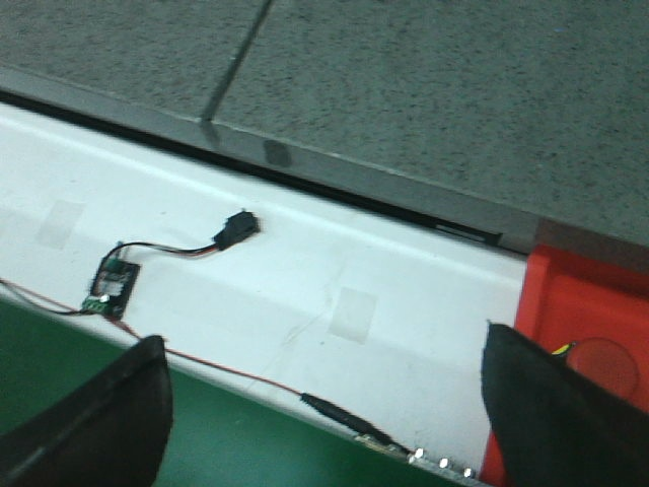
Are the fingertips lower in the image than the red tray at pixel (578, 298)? yes
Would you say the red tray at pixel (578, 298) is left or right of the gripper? right
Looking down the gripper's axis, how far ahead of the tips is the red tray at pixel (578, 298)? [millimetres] ~242 millimetres
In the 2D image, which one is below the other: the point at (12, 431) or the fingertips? the point at (12, 431)
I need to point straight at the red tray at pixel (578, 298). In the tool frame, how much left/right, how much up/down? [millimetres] right: 190 millimetres, down: 110 millimetres
